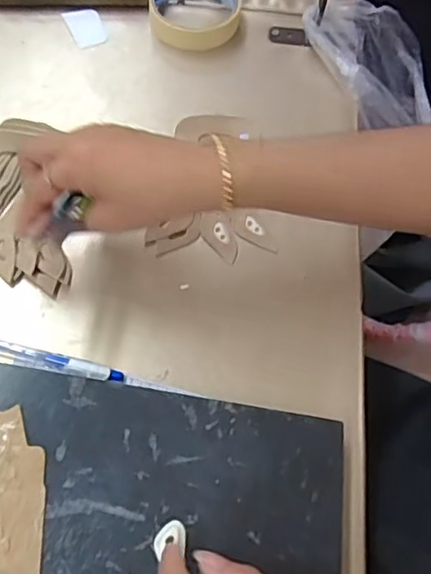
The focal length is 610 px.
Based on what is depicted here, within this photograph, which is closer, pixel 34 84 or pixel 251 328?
pixel 251 328

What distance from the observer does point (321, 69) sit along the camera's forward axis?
0.55 meters

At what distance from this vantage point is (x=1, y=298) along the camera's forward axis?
16.76 inches

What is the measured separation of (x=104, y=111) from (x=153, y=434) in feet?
0.93

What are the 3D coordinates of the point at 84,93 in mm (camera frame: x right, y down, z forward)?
(-116, -172, 513)

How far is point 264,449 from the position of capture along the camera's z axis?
379mm

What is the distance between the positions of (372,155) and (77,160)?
18.2 cm

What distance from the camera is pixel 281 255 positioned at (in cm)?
46.4

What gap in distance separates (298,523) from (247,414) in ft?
0.21

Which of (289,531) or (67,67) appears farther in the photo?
(67,67)

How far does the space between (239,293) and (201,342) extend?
48mm

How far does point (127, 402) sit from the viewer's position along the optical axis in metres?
0.38

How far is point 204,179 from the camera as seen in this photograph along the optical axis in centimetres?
36.2

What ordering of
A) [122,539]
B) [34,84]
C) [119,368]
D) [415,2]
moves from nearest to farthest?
[122,539], [119,368], [34,84], [415,2]

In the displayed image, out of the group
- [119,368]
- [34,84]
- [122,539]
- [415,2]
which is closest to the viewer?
[122,539]

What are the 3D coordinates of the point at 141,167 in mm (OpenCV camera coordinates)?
(-45, -72, 355)

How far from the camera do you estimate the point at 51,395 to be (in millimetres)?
377

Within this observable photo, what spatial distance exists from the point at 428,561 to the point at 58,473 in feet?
0.75

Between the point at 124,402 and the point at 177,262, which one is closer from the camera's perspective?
the point at 124,402

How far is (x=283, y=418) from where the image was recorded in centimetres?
38.8

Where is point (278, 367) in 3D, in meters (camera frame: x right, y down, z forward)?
(0.042, 0.054, 0.429)

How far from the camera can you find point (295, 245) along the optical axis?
467mm

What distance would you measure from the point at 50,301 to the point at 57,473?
0.12 meters
